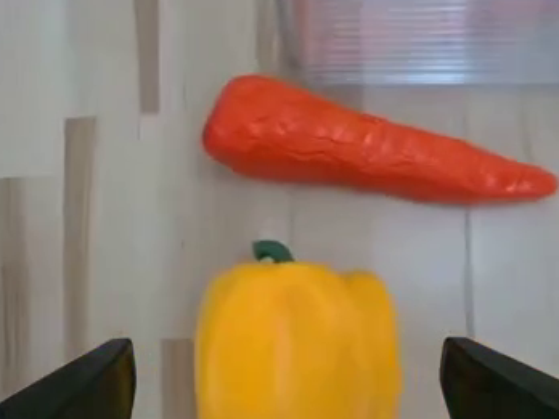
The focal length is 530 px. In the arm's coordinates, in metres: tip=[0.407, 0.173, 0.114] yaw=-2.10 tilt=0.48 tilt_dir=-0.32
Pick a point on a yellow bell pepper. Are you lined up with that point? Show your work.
Yellow bell pepper: at (294, 376)
Where the gripper would land: (293, 353)
Offset right in the picture ≈ 0.000 m
Offset up in the picture ≈ -0.007 m
Picture right, in the arm's axes = (cos(yaw), sin(yaw)) = (cos(-2.10), sin(-2.10)) = (-0.505, -0.863)
Picture up, in the arm's axes = (-sin(yaw), cos(yaw)) = (0.863, -0.505)
Move = offset right × picture right + offset up × picture up = 0.000 × (-0.505, -0.863) + (-0.007) × (0.863, -0.505) = (-0.006, 0.004) m
Goal = tip + move = (0.407, 0.173) + (-0.006, 0.004) = (0.401, 0.177) m
Length of the move = √((-0.006)² + 0.004²) = 0.007 m
Lined up (within 0.02 m)? 0.007 < 0.02, so yes
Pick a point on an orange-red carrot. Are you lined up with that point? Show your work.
Orange-red carrot: at (373, 140)
Where the gripper would land: (293, 353)
Offset right in the picture ≈ 0.030 m
Offset up in the picture ≈ 0.079 m
Picture right, in the arm's axes = (cos(yaw), sin(yaw)) = (cos(-2.10), sin(-2.10)) = (-0.505, -0.863)
Picture up, in the arm's axes = (-sin(yaw), cos(yaw)) = (0.863, -0.505)
Move = offset right × picture right + offset up × picture up = 0.030 × (-0.505, -0.863) + 0.079 × (0.863, -0.505) = (0.053, -0.066) m
Goal = tip + move = (0.407, 0.173) + (0.053, -0.066) = (0.460, 0.107) m
Length of the move = √(0.053² + (-0.066)²) = 0.085 m
Lined up (within 0.02 m)? 0.085 ≥ 0.02, so no
